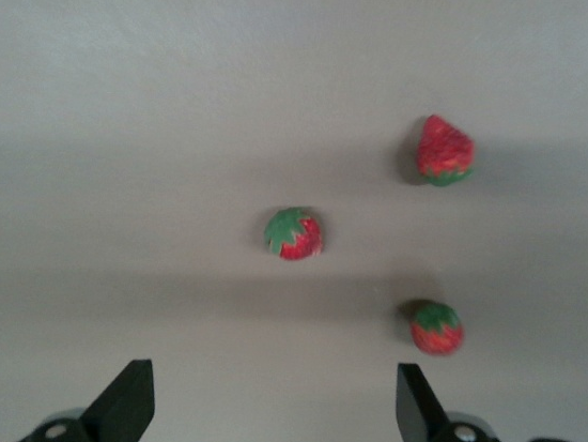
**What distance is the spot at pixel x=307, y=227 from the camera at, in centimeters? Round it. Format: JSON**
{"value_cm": 24}

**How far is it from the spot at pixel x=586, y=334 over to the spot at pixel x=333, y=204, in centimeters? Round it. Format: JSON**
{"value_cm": 20}

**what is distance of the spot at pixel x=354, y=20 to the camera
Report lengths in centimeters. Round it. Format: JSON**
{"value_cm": 23}

